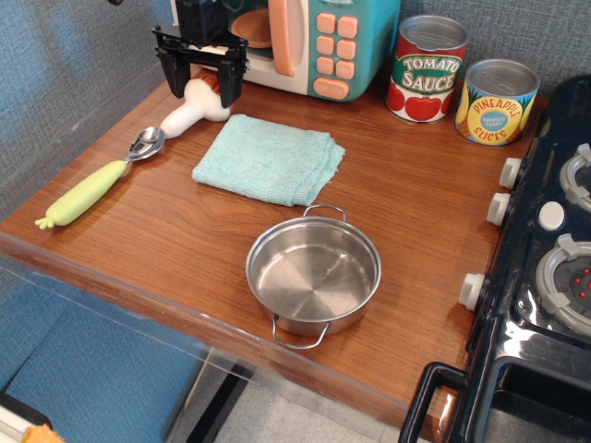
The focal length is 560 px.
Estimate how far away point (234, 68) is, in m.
0.54
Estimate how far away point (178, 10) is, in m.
0.52
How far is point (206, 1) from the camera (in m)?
0.51
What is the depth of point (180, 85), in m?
0.58
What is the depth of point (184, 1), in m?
0.51
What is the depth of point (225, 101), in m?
0.56
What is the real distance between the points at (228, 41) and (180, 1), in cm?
5.5
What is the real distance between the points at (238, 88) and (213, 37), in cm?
5.7
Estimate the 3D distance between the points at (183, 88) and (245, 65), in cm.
8.5
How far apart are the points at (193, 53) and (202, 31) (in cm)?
3.3
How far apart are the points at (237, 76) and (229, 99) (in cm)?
2.4
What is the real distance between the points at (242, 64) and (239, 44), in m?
0.02
